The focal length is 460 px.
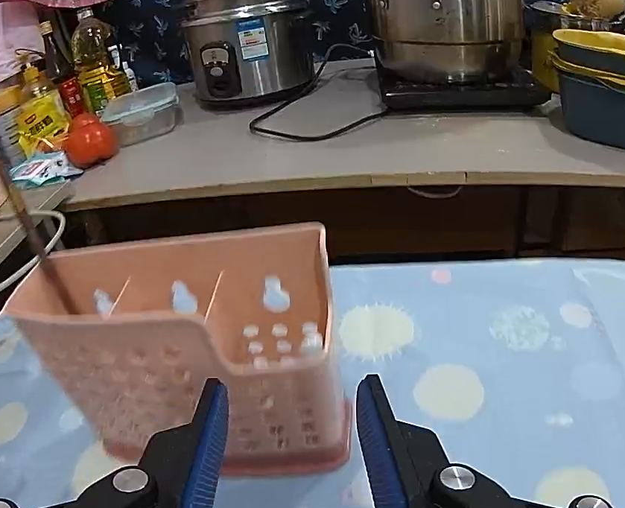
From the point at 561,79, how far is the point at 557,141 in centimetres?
9.3

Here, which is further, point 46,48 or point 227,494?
point 46,48

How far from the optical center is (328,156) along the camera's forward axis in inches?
23.75

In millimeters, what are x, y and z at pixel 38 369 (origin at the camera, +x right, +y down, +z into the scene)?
(-269, 111, 387)

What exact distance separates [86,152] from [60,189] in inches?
5.07

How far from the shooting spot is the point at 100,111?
0.89 m

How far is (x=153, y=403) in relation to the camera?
0.24m

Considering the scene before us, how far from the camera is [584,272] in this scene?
38.8 centimetres

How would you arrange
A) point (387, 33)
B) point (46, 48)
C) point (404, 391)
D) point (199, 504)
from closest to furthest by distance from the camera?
point (199, 504)
point (404, 391)
point (387, 33)
point (46, 48)

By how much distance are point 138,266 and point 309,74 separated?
0.70m

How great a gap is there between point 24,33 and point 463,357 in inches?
45.51

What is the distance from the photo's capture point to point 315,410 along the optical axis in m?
0.24

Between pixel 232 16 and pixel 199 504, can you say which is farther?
pixel 232 16

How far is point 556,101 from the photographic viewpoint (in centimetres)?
71.6

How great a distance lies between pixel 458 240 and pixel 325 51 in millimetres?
620

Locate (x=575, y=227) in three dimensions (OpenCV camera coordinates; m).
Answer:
(0.427, -0.048, 0.664)

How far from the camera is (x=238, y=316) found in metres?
0.27

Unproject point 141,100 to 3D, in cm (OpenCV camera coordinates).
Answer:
(-31.7, -29.2, 79.5)

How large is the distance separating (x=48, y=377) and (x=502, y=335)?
1.329 ft

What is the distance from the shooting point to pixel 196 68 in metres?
0.81

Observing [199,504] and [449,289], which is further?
[449,289]

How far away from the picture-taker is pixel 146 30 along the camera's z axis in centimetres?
105.7

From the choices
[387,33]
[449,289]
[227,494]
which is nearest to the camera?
[227,494]
